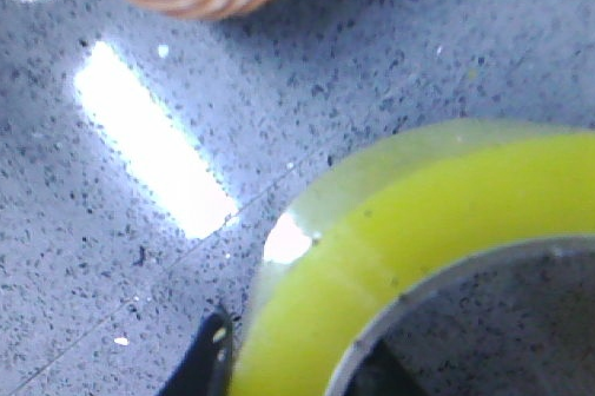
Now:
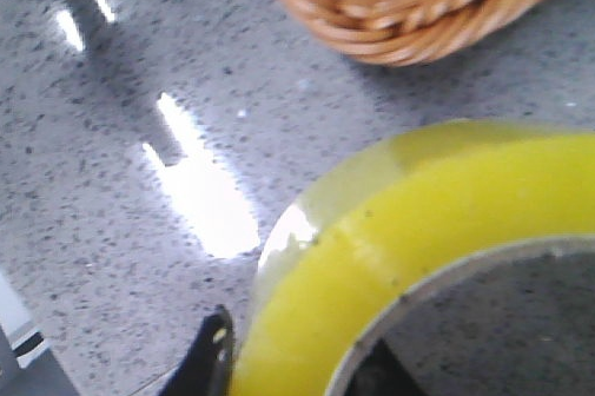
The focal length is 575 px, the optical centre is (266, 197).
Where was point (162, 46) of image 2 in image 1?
[11, 22]
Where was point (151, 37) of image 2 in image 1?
[0, 13]
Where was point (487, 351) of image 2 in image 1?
hidden
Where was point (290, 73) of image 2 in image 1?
[149, 40]
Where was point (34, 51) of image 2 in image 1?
out of view
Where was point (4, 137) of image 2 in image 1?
out of view
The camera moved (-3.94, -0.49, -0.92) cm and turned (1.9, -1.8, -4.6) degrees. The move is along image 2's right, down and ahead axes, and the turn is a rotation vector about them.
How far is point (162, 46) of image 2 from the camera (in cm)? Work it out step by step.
Same point in image 1: (11, 22)
Lens distortion: small
Corrected for the turn = (11, 22) rotated by (-1.9, 1.8, 4.6) degrees = (48, 26)
Disparity in x = 48 - 162 = -114 px
Pixels from centre = 48 - 266 = -218 px
Depth = (focal length · move right - pixels from centre · move ahead) / disparity = (575 · (-3.94) - (-218) · (-0.92)) / (-114) = (-2265.5 - 200.56) / (-114) = -2466.06 / (-114) = 21.6 cm
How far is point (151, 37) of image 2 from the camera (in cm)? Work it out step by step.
Same point in image 1: (0, 13)
Lens distortion: small
Corrected for the turn = (0, 13) rotated by (-1.9, 1.8, 4.6) degrees = (39, 17)
Disparity in x = 39 - 151 = -112 px
Pixels from centre = 39 - 266 = -227 px
Depth = (focal length · move right - pixels from centre · move ahead) / disparity = (575 · (-3.94) - (-227) · (-0.92)) / (-112) = (-2265.5 - 208.84) / (-112) = -2474.34 / (-112) = 22.1 cm
